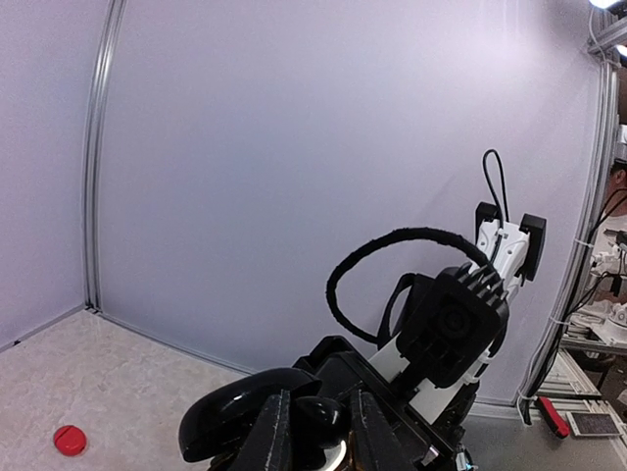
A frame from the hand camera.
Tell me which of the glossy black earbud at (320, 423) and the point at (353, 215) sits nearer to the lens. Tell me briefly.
the glossy black earbud at (320, 423)
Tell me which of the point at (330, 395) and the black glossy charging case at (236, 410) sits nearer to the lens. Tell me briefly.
the black glossy charging case at (236, 410)
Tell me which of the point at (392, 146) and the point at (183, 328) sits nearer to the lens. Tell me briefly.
the point at (392, 146)
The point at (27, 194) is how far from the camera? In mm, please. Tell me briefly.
Around 520 mm.
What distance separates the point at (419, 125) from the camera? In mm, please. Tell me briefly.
Looks like 534 mm.
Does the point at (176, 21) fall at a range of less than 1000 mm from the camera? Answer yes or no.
yes
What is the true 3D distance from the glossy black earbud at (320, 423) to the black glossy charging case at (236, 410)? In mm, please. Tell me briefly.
Around 24 mm.
